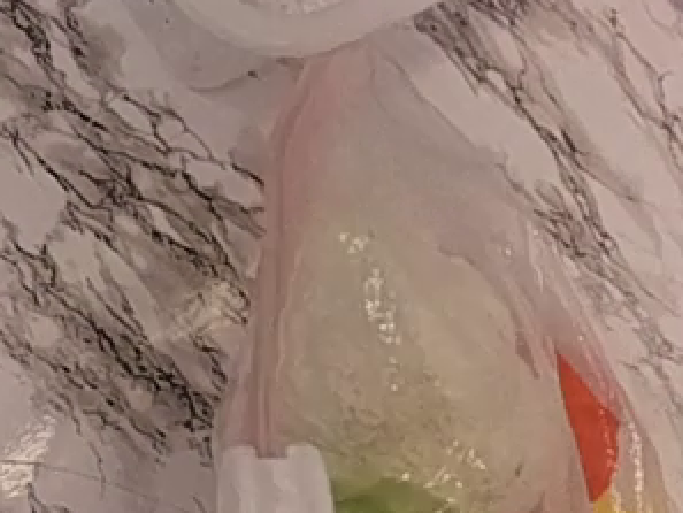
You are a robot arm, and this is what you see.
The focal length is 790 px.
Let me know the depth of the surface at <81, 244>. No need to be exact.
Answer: Close to 28 cm.
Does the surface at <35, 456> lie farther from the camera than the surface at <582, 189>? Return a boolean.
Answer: False
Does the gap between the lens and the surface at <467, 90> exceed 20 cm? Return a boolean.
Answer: True
